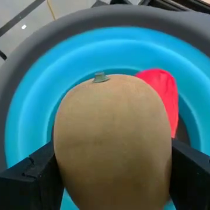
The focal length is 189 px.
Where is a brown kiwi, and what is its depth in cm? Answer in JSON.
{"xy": [111, 140], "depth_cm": 6.6}
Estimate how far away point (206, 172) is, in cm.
6.3
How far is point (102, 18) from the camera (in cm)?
16.1
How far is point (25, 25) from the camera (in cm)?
158.1
